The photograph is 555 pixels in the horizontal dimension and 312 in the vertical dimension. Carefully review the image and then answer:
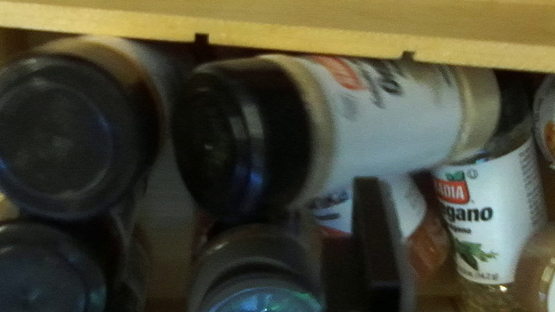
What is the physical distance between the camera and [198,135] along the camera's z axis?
18.7 cm

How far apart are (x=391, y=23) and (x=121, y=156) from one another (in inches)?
3.92

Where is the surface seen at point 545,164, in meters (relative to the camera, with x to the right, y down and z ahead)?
(0.121, 0.004, 0.306)

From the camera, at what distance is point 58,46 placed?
0.179 meters

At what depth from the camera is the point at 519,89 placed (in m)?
0.270

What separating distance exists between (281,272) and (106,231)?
0.052 metres

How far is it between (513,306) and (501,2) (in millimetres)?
132

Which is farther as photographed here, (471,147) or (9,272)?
(471,147)

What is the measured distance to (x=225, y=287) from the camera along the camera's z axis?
19.3 centimetres

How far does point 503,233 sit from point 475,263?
0.063ft

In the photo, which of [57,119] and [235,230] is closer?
[57,119]

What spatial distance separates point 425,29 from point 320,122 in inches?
2.04

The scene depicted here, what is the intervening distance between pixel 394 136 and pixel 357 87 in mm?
22

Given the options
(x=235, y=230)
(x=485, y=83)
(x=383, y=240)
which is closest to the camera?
(x=383, y=240)

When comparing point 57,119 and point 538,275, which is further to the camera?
point 538,275

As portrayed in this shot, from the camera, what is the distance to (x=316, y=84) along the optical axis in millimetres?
193

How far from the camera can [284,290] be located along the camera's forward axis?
7.58 inches

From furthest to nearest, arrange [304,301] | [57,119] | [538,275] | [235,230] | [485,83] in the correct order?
[538,275]
[485,83]
[235,230]
[304,301]
[57,119]

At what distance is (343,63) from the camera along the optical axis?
0.686ft

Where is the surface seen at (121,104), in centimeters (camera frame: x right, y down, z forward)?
(-3.8, -1.3, 17.4)

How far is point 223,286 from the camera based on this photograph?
7.64 inches

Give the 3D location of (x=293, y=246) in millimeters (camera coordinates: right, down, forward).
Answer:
(5, 28, 208)

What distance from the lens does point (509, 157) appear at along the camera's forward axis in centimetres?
27.2
